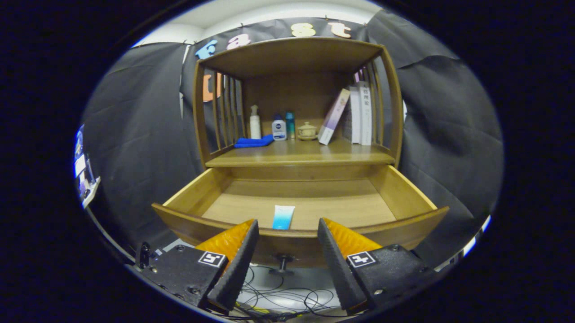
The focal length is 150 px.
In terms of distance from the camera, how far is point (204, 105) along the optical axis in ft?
3.01

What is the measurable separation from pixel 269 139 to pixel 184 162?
0.93m

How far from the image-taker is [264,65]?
1.424 ft

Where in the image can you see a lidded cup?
(307,130)

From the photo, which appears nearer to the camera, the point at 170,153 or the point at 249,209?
the point at 249,209

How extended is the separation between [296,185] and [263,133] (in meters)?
0.37

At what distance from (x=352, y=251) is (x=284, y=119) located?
0.65 metres

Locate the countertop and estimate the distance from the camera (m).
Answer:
(305, 154), 0.393 m

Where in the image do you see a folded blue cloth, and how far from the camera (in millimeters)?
[254, 142], 550 millimeters

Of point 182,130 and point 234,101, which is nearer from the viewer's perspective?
point 234,101

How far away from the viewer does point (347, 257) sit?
0.221 feet

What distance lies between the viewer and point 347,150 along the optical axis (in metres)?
0.40

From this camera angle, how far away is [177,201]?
230 millimetres

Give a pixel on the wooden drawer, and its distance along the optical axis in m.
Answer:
[404, 193], 0.236 m

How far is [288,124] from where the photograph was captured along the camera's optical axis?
627 mm

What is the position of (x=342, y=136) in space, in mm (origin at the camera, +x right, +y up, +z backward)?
(232, 147, -626)

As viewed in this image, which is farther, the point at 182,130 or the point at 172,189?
the point at 182,130

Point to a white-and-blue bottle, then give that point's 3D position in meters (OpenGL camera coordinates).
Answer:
(279, 129), at (-0.055, 0.176, -0.623)

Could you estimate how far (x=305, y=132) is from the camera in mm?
580

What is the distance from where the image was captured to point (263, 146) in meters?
0.54

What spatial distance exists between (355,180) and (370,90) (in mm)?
368

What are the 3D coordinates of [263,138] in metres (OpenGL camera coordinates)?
(-0.124, 0.128, -0.623)

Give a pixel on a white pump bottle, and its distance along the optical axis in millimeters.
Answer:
(255, 123), 619 millimeters
